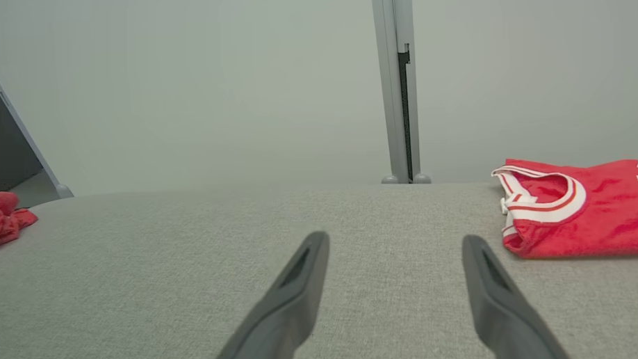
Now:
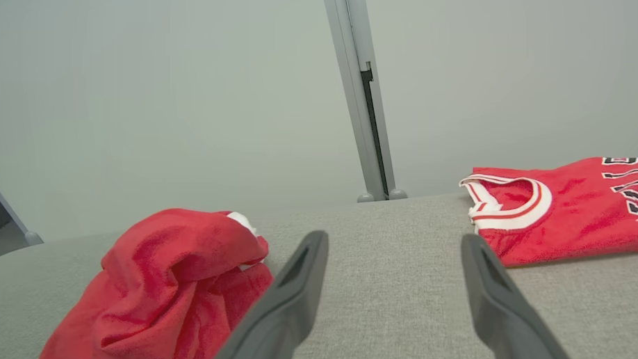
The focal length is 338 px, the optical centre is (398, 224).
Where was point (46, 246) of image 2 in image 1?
[80, 200]
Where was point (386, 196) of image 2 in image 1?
[409, 180]
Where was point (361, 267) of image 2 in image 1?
[395, 245]
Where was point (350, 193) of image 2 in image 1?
[375, 173]
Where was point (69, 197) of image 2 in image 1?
[102, 154]
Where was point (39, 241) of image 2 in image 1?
[70, 194]
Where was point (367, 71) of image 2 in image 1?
[405, 53]
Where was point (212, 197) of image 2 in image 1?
[240, 166]
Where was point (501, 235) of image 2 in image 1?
[535, 227]
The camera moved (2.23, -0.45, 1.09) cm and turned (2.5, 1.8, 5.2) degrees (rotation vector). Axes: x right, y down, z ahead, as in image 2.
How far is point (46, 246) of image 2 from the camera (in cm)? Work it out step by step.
In image 1: (80, 200)
Lens distortion: too large to triangulate
Depth by eye ~ 48.3 cm
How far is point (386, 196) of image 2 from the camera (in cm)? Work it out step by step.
In image 1: (409, 180)
Lens distortion: small
Without the rotation = (409, 180) rotated by (-2.5, -1.8, -5.2) degrees = (395, 195)
Shift in x = 395 - 386 = 9 px, too small to triangulate
Depth by eye ~ 74.8 cm
